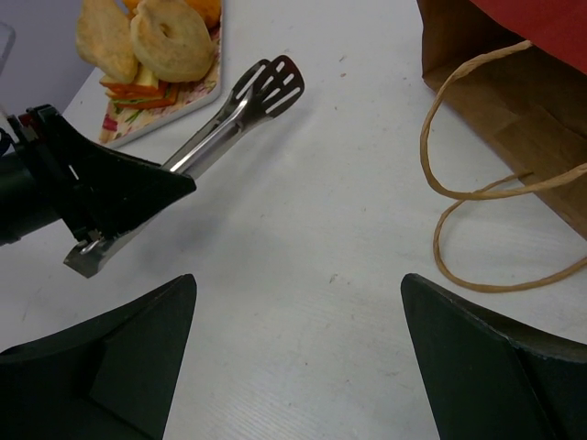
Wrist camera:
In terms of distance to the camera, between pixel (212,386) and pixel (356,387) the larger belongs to pixel (212,386).
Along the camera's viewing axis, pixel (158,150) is 47.9 centimeters out.
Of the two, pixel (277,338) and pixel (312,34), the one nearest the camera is pixel (277,338).
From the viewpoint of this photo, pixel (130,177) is 27.5 centimeters away.
